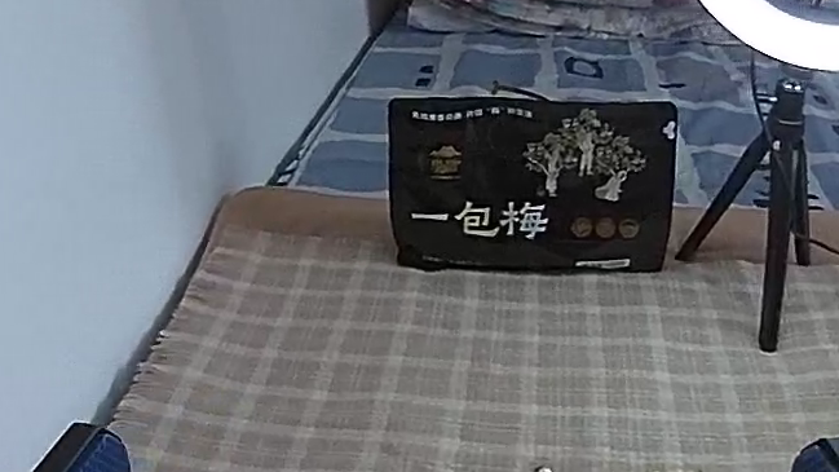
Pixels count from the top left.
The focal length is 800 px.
Prompt: What's the minimum gripper opening that fits around the black printed package? Use centimeters.
Response: 15.2

Prompt: Along the viewing direction, how far away is the black printed package? Use centimeters.
Response: 68.6

Prompt: Give the true size of the black printed package along its longest axis. Use centimeters.
Response: 24.7

